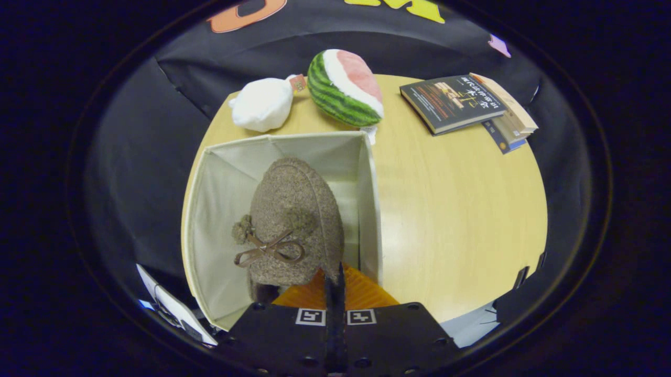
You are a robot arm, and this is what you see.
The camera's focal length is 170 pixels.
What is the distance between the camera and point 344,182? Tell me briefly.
Seen from the camera, point 344,182 lies at a depth of 0.285 meters.
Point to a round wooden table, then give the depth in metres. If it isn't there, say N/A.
456,209, 0.266 meters
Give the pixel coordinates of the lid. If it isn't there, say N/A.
N/A
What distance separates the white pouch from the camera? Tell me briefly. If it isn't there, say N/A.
The range from the camera to the white pouch is 0.266 meters.
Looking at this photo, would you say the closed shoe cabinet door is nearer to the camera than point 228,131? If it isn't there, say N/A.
N/A
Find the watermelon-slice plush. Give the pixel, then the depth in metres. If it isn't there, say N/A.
343,89, 0.238 meters
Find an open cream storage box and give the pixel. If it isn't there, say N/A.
220,209
